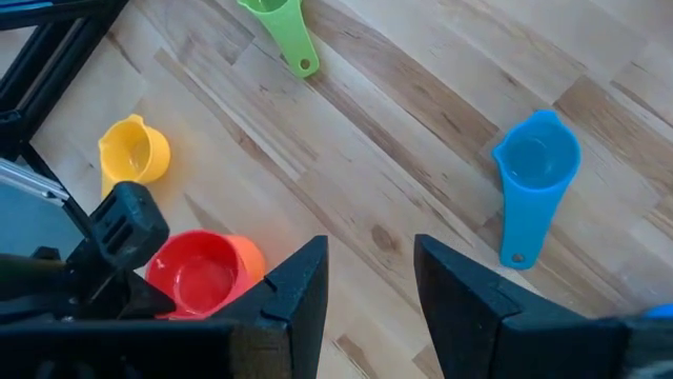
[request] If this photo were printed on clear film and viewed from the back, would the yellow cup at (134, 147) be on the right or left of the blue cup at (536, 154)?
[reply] right
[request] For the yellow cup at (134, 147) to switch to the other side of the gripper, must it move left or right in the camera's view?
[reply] right
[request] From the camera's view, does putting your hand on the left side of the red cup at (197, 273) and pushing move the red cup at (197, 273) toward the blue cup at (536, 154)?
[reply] yes
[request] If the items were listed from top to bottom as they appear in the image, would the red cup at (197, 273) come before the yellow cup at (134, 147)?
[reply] no
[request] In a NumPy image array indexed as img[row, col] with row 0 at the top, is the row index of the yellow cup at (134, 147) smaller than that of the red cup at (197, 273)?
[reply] yes
